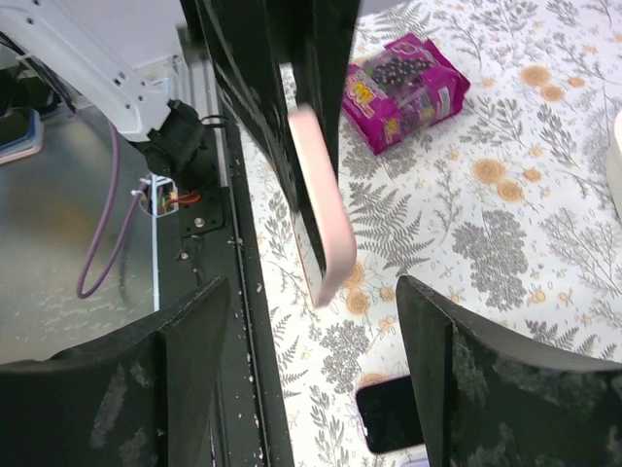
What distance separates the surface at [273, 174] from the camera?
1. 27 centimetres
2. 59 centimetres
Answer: 2
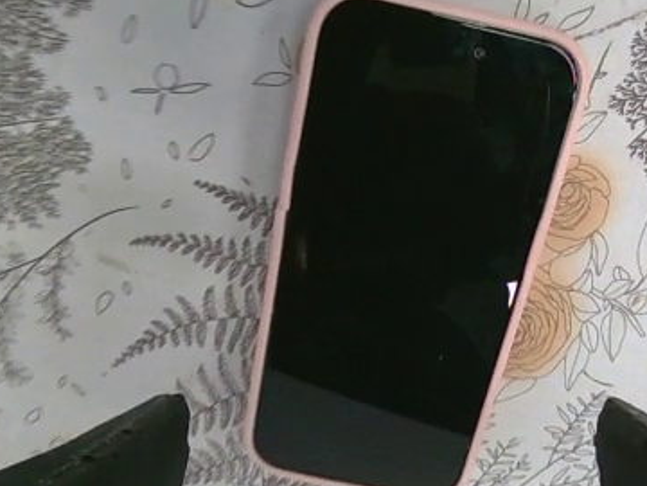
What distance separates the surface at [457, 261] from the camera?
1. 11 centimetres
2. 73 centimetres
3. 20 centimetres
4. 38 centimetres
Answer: 3
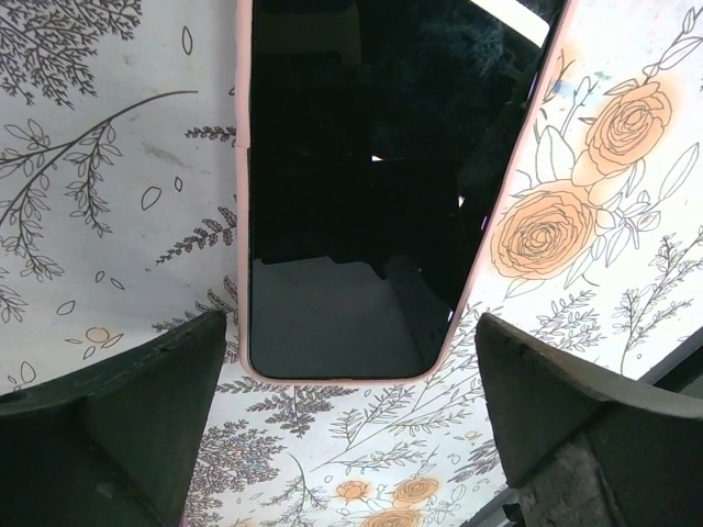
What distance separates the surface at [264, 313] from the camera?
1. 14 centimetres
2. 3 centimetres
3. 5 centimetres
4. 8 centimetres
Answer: 1
